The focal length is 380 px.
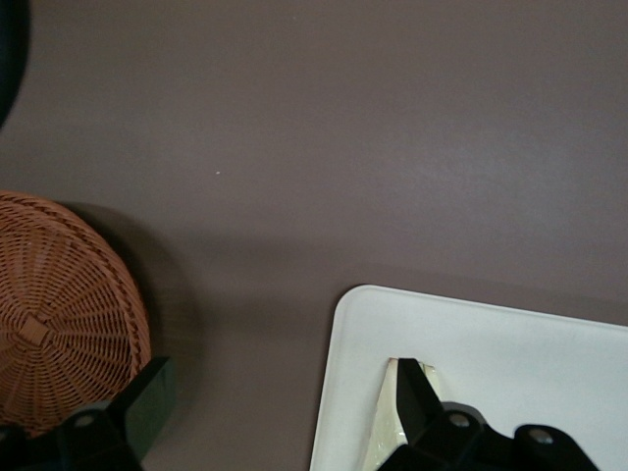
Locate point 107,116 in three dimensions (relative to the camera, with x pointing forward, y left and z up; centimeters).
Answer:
(38.8, 21.5, 12.8)

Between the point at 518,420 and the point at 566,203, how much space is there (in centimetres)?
21.8

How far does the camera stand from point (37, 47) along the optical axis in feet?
1.277

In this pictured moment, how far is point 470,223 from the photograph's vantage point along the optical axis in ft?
1.197

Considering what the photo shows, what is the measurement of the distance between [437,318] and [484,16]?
28.6 cm

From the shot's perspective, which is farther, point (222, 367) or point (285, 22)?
point (222, 367)

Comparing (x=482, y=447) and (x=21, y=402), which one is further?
(x=21, y=402)

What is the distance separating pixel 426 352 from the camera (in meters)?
0.377

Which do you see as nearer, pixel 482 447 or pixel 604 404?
pixel 482 447

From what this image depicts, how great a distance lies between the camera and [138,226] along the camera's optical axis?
1.297 ft

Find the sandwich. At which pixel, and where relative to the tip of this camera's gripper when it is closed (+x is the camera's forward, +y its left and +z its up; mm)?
(388, 417), offset (224, -85, -128)

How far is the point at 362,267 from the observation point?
1.241 feet

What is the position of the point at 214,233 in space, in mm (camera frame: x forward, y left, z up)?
(389, 105, 8)

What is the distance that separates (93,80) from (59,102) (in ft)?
0.144

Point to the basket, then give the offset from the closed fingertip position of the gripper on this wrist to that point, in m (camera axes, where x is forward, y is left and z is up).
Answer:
(64,314), offset (0.233, 0.252, -0.025)

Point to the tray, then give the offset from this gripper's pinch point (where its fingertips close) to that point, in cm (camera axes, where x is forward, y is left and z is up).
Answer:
(510, 364), offset (20.8, -20.3, -6.9)

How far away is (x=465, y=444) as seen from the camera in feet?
0.307

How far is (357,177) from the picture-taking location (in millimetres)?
371

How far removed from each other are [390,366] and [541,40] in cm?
33.7

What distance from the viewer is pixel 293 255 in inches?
15.12
